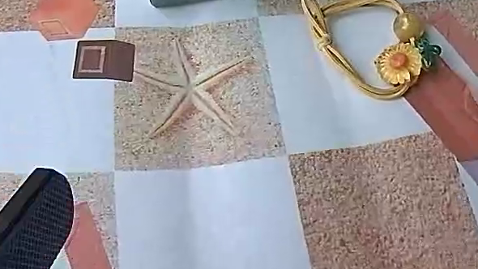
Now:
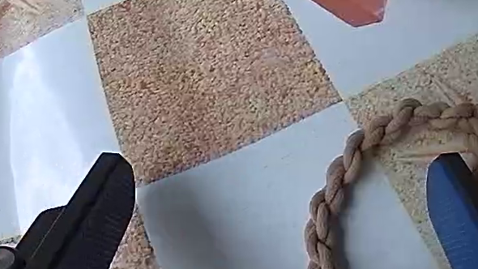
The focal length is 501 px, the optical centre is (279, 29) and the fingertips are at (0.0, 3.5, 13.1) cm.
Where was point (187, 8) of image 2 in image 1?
[384, 174]
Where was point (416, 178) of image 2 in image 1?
out of view
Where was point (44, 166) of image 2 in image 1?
out of view
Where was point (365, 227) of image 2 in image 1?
out of view
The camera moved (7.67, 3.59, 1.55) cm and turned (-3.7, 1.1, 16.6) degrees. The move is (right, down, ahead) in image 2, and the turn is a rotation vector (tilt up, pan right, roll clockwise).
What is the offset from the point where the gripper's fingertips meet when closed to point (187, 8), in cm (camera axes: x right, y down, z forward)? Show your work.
Match in image 1: (384, 174)
Lens distortion: small
With the camera's turn undone = (384, 174) rotated by (3.7, -1.1, -16.6) degrees = (404, 106)
Shift in x = 404 - 187 = 217 px
Pixels from centre = 404 - 279 = 125 px
Depth = (focal length × move right - pixels from centre × move ahead) / shift = (501 × 7.67 - 125 × 1.55) / 217 = (3842.67 - 193.75) / 217 = 3648.92 / 217 = 16.8 cm
Right of the camera = (x - centre x) × depth / focal length = (187 - 279) × 16.8 / 501 = -3.1 cm
Down from the camera = (y - centre y) × depth / focal length = (8 - 29) × 16.8 / 501 = -0.7 cm
From the fingertips = (right, down, depth) - fingertips = (-3.1, -0.7, 16.8) - (0.0, 3.5, 13.1) = (-3.1, -4.2, 3.7) cm
If I closed now, would that point be between the fingertips? no
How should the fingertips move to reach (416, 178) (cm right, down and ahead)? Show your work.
Match in image 1: out of view, so can't triangulate
Depth by eye ≈ 12.1 cm
Right of the camera ≈ 3.5 cm
Down from the camera ≈ 3.8 cm
From the fingertips = (right, down, depth) - fingertips = (3.5, 3.8, 12.1) - (0.0, 3.5, 13.1) = (3.5, 0.3, -1.0) cm
If I closed now, would that point be between the fingertips? maybe
